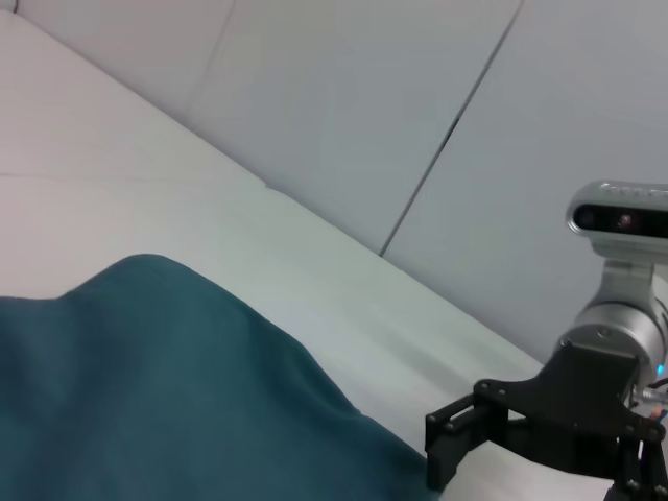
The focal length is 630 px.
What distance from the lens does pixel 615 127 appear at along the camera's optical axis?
756 millimetres

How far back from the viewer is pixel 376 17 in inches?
32.85

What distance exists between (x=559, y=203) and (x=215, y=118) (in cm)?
50.2

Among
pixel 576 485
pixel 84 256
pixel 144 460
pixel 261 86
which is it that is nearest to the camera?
pixel 144 460

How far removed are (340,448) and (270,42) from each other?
26.31 inches

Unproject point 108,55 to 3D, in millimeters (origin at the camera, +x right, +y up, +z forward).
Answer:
(-345, 313, 1010)

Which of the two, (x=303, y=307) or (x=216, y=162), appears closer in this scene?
(x=303, y=307)

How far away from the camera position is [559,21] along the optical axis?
76.3 cm

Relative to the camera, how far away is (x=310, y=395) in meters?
0.41

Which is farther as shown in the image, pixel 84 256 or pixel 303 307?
pixel 303 307

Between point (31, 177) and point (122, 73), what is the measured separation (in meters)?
0.54

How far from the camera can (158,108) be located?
3.246ft

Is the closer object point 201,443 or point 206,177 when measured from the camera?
point 201,443

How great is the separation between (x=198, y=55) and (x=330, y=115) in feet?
0.75

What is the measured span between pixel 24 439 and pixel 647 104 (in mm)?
729

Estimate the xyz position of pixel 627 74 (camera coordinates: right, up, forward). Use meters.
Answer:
(0.348, 0.209, 0.745)

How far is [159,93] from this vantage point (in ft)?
3.23

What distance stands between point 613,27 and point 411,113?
0.824ft

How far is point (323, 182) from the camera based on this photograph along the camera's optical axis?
2.944ft

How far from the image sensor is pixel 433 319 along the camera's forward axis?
729mm

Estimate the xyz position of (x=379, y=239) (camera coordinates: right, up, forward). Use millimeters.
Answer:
(72, 21, 874)

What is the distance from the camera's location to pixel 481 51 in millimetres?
796

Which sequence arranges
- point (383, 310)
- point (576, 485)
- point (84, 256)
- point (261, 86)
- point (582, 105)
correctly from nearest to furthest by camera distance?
point (84, 256), point (576, 485), point (383, 310), point (582, 105), point (261, 86)
